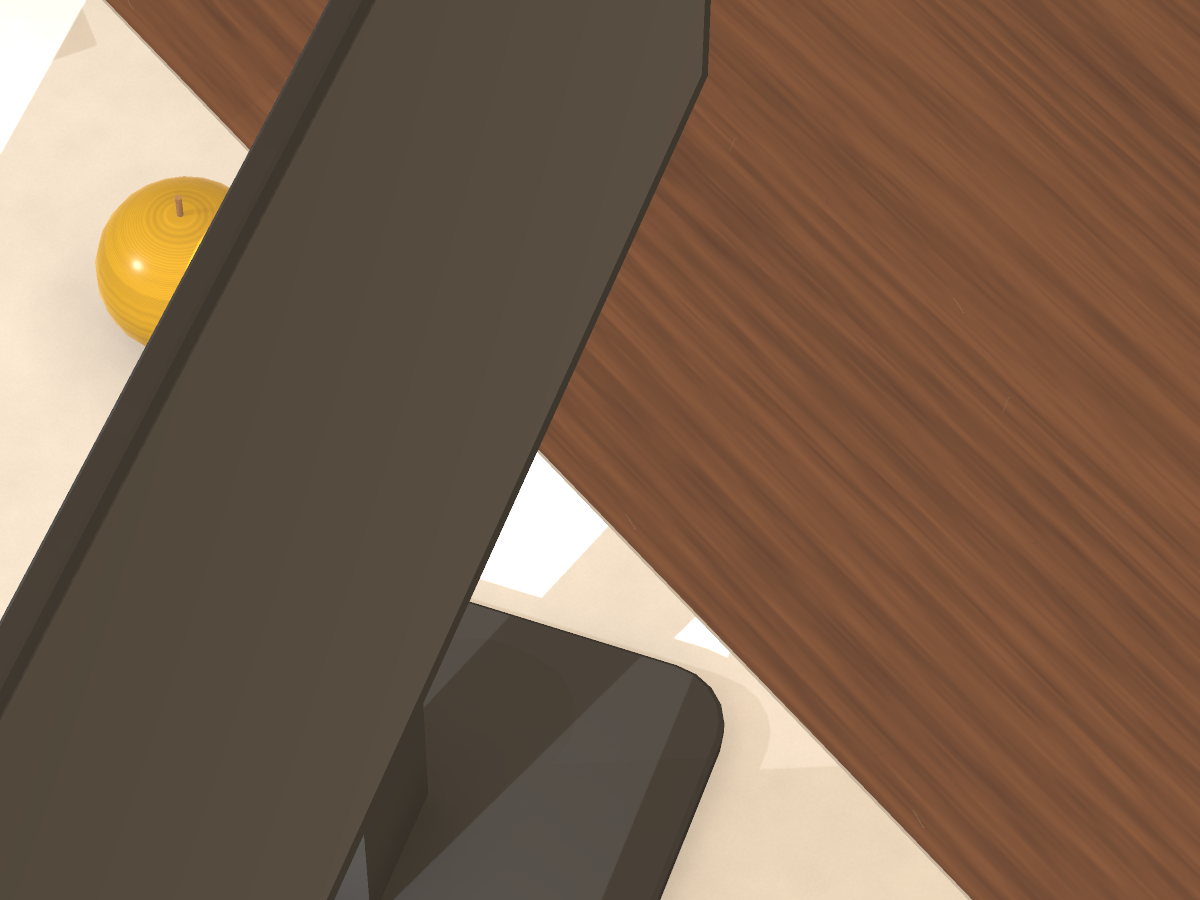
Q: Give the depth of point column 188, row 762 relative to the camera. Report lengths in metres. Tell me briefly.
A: I'd estimate 1.12m.
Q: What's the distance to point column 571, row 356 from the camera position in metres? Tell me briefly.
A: The camera is 1.44m from point column 571, row 356.
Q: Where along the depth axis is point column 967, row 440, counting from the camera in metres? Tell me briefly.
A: It's 2.41m away.
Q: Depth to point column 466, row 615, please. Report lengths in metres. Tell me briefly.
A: 1.51m from the camera.
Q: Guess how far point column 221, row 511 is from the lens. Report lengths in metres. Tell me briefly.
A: I'd say 1.08m.
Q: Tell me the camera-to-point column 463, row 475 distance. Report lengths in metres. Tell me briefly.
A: It's roughly 1.33m from the lens.
